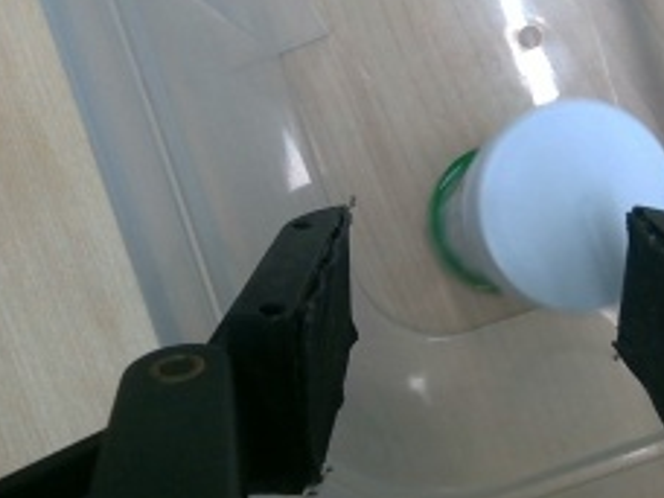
### please estimate depth for the spot at x=94, y=176
I need it in cm.
19.1

### Next, the distance between the spot at x=371, y=103 and the spot at x=269, y=4. I need it in cm.
3.9

### Seen from the camera, which is farther off, the spot at x=283, y=476 or the spot at x=269, y=4?
spot at x=269, y=4

### Is the spot at x=621, y=74 at less than 30 centimetres from the camera? Reply YES or NO.
YES

### Work out how far the spot at x=94, y=176 is from the spot at x=604, y=45. I need it in cm.
14.8

